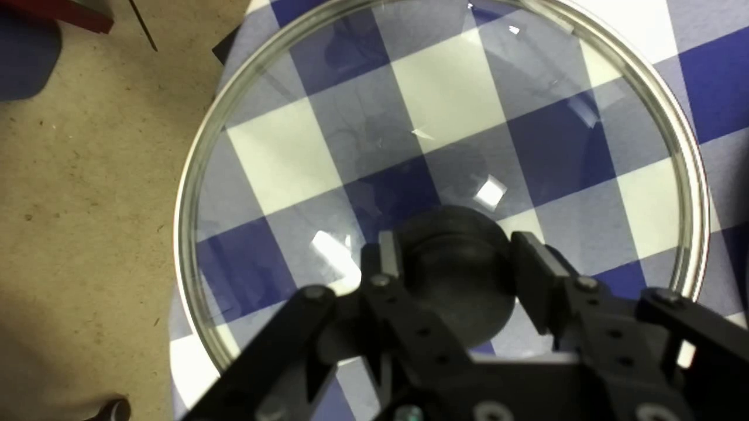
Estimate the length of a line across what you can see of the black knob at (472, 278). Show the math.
Actual span ≈ 5.5 cm
Edges: (412, 218), (510, 316)
Apparent span = √((510 - 412)² + (316 - 218)²) = 139 px
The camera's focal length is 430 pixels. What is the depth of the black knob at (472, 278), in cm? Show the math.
Depth = focal length × actual span / apparent span = 430 × 5.5 / 139 = 17.0 cm
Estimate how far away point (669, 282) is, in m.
0.217
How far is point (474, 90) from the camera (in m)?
0.197
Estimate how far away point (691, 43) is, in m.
0.191
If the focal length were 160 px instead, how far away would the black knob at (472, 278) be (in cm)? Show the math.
Depth = focal length × actual span / apparent span = 160 × 5.5 / 139 = 6.3 cm
